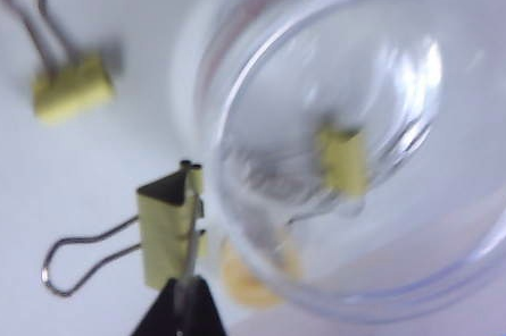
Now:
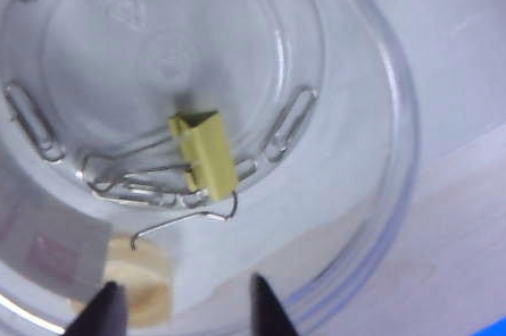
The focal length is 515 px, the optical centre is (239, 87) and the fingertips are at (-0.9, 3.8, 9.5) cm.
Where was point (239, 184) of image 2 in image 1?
[366, 186]
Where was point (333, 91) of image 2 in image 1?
[434, 127]
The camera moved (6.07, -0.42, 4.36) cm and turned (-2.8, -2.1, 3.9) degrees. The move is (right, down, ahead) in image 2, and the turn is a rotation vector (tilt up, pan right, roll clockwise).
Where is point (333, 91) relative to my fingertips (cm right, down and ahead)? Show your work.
In image 1: (434, 127)
Lens distortion: small
Corrected for the turn = (434, 127) rotated by (2.8, 2.1, -3.9) degrees = (457, 88)
Shift in x = 457 − 333 = 124 px
Pixels from centre = 457 − 239 = 218 px
Depth = (focal length × move right − pixels from centre × move ahead) ÷ shift = (515 × 6.07 − 218 × 4.36) ÷ 124 = (3126.05 − 950.48) ÷ 124 = 2175.57 ÷ 124 = 17.5 cm
Right of the camera = (x − centre x) × depth ÷ focal length = (333 − 239) × 17.5 ÷ 515 = 3.2 cm
Down from the camera = (y − centre y) × depth ÷ focal length = (91 − 87) × 17.5 ÷ 515 = 0.1 cm
From the fingertips = (right, down, depth) − fingertips = (3.2, 0.1, 17.5) − (-0.9, 3.8, 9.5) = (4.1, -3.7, 8.0) cm
Between the fingers? no
